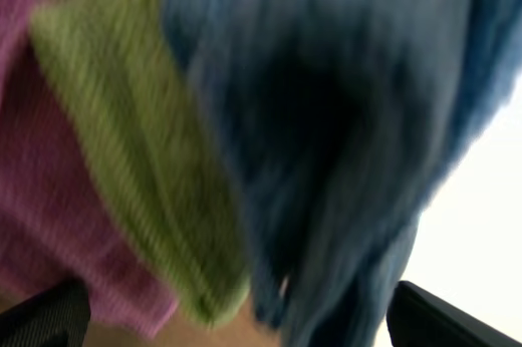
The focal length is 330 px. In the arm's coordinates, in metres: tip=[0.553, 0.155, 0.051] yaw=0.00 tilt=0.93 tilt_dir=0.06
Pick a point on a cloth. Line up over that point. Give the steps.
Cloth: at (104, 56)
Where the gripper would land: (226, 292)
Offset right in the picture ≈ -0.017 m
Offset up in the picture ≈ 0.065 m
Picture right, in the arm's axes = (cos(yaw), sin(yaw)) = (cos(0.00), sin(0.00)) = (1.000, 0.000)
Picture up, in the arm's axes = (-sin(yaw), cos(yaw)) = (0.000, 1.000)
Move = offset right × picture right + offset up × picture up = -0.017 × (1.000, 0.000) + 0.065 × (0.000, 1.000) = (-0.017, 0.065) m
Target = tip + move = (0.553, 0.155) + (-0.017, 0.065) = (0.536, 0.220) m
Length of the move = √((-0.017)² + 0.065²) = 0.067 m
Lined up to begin with (within 0.02 m)? 0.067 ≥ 0.02, so no
